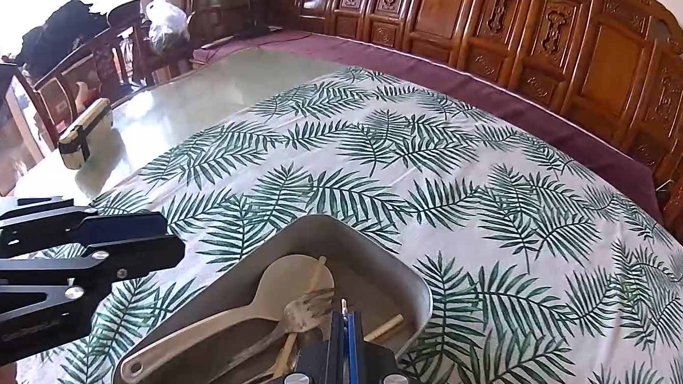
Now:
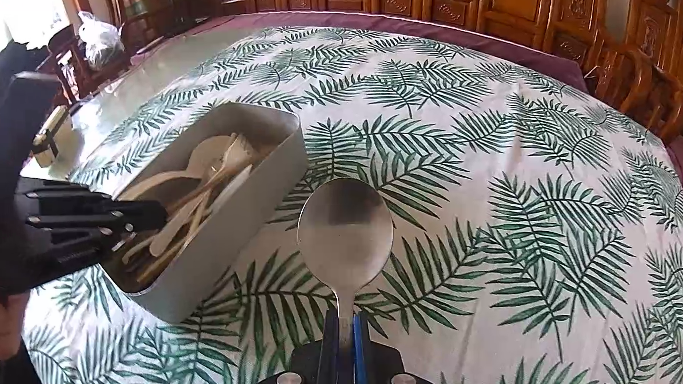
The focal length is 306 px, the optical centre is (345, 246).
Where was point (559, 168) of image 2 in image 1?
[644, 354]
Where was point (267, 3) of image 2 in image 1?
[347, 28]
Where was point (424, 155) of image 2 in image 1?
[538, 338]
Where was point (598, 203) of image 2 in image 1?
out of view
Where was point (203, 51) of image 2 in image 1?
[277, 75]
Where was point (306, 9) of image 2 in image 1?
[389, 46]
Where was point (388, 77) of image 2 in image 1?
[502, 194]
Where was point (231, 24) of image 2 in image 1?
[306, 43]
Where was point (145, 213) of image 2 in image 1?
moved
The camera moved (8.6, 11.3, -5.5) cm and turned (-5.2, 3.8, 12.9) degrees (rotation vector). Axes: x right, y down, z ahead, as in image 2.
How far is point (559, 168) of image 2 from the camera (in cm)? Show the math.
Match in image 1: (644, 354)
Lens distortion: too large to triangulate
Depth ≈ 27.4 cm
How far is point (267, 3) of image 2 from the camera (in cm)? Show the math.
Match in image 1: (347, 28)
Lens distortion: too large to triangulate
Depth ≈ 113.7 cm
